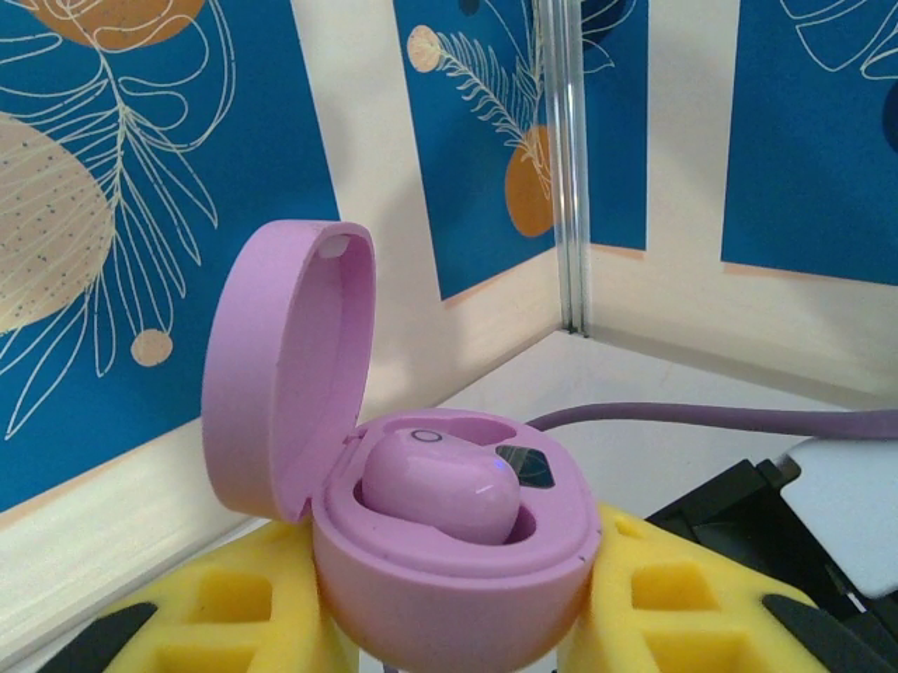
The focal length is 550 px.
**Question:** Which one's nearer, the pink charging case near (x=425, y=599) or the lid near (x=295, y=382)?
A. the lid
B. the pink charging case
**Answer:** B

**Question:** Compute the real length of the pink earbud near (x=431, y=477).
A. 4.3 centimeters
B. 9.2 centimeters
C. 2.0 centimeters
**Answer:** C

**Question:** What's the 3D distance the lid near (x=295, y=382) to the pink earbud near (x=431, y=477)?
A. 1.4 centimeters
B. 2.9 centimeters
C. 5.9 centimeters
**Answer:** B

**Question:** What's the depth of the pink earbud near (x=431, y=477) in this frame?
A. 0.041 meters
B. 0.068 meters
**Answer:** B

